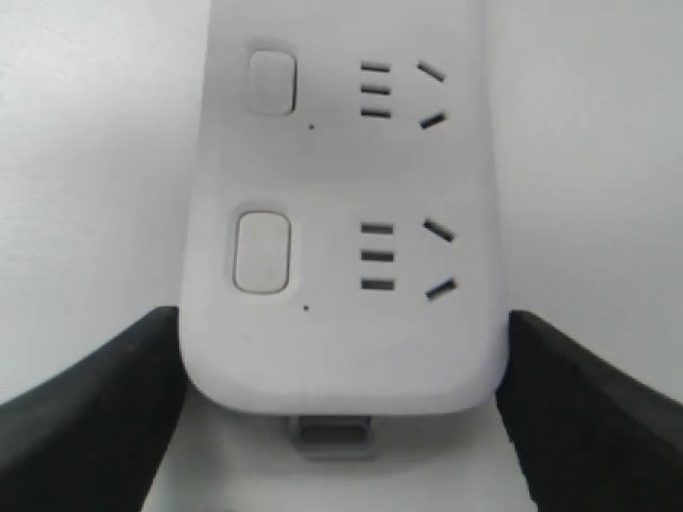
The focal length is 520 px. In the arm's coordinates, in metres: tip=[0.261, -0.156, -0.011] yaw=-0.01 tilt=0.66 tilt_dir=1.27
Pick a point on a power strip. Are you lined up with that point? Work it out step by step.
Power strip: at (342, 213)
Spot straight below the gripper: (346, 372)
Gap right in the image ≈ -0.006 m
Gap up in the image ≈ 0.031 m
Image right, in the arm's axes = (cos(yaw), sin(yaw)) = (cos(-0.01), sin(-0.01)) = (1.000, -0.010)
Image up, in the arm's axes = (-sin(yaw), cos(yaw)) = (0.010, 1.000)
Move = gap right · image right + gap up · image up = -0.006 · (1.000, -0.010) + 0.031 · (0.010, 1.000) = (-0.006, 0.031) m
Goal = tip + move = (0.261, -0.156) + (-0.006, 0.031) = (0.255, -0.125) m
Distance to move = √((-0.006)² + 0.031²) = 0.032 m
Lined up (within 0.02 m)? 0.032 ≥ 0.02, so no
